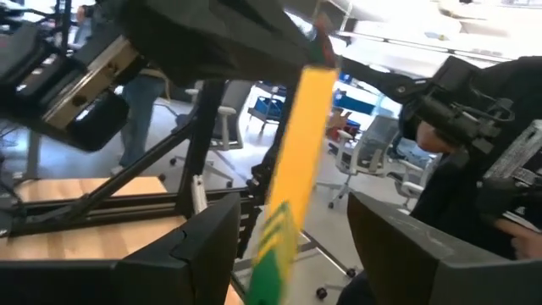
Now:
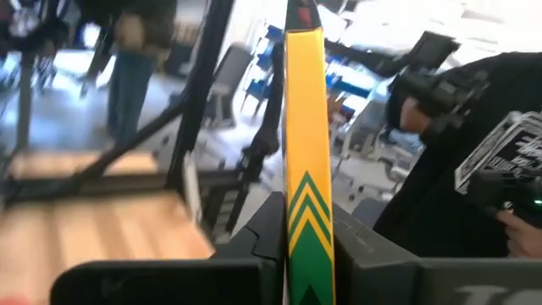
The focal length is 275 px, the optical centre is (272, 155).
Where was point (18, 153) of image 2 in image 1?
[25, 180]
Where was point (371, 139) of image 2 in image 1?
[379, 154]
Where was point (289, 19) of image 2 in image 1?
moved
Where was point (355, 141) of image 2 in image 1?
[363, 157]
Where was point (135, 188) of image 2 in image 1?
[143, 212]
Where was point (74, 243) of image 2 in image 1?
hidden
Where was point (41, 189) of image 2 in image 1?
[47, 215]
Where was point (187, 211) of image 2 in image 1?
hidden
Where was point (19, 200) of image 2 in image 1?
[25, 228]
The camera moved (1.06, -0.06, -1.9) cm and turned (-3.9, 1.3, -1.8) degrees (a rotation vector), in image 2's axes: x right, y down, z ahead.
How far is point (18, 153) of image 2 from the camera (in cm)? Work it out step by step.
Same point in image 1: (25, 180)
Lens distortion: small
Without the rotation = (25, 180) rotated by (3.9, -1.3, 1.8) degrees = (14, 154)
Shift in x = 14 - 18 = -4 px, too small to triangulate
Depth ≈ 58.5 cm
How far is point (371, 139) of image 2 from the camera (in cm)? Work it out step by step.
Same point in image 1: (379, 154)
Lens distortion: small
Without the rotation = (379, 154) rotated by (3.9, -1.3, 1.8) degrees = (372, 139)
Shift in x = 372 - 371 = 1 px, too small to triangulate
Depth ≈ 321.7 cm
